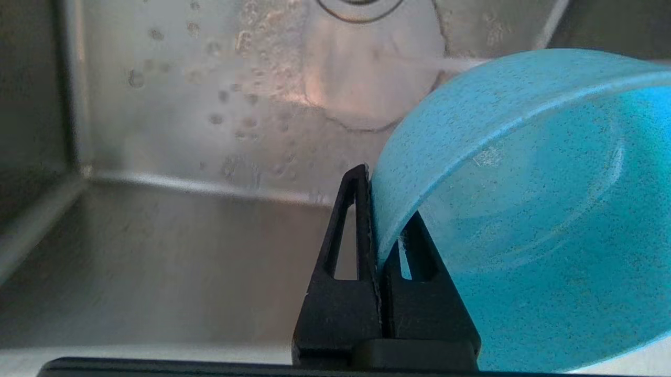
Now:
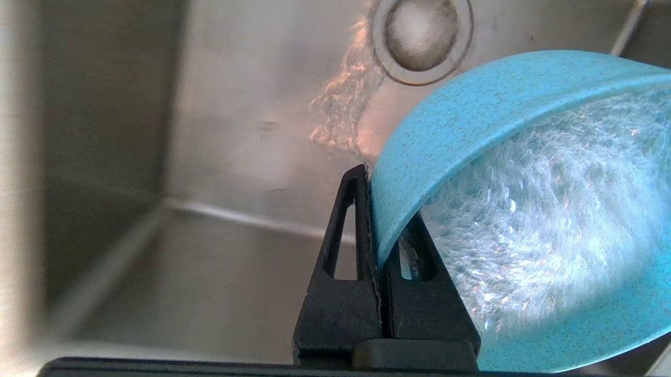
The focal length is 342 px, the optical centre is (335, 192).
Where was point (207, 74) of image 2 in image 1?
[107, 15]
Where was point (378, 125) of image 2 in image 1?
[322, 71]
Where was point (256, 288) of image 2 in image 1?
[197, 260]
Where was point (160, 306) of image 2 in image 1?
[82, 292]
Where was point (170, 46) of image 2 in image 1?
out of view
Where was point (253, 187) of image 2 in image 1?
[187, 148]
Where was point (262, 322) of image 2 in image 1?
[204, 297]
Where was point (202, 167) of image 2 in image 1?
[122, 129]
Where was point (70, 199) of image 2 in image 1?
out of view
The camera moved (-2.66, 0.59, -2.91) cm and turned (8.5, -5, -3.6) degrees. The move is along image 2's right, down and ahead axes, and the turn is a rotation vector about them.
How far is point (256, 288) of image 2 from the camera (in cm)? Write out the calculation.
Match in image 1: (197, 260)
Lens distortion: small
Corrected for the turn = (197, 260) rotated by (-8.5, 5, 3.6) degrees = (220, 304)
Disparity in x = 220 − 256 = -36 px
Pixels from centre = 220 − 335 = -115 px
Depth = (focal length × move right − pixels from centre × move ahead) / disparity = (342 × (-2.66) − (-115) × (-2.91)) / (-36) = (-909.72 − 334.65) / (-36) = -1244.37 / (-36) = 34.6 cm
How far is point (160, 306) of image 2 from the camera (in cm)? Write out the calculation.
Match in image 1: (82, 292)
Lens distortion: small
Corrected for the turn = (82, 292) rotated by (-8.5, 5, 3.6) degrees = (107, 327)
Disparity in x = 107 − 160 = -53 px
Pixels from centre = 107 − 335 = -228 px
Depth = (focal length × move right − pixels from centre × move ahead) / disparity = (342 × (-2.66) − (-228) × (-2.91)) / (-53) = (-909.72 − 663.48) / (-53) = -1573.2 / (-53) = 29.7 cm
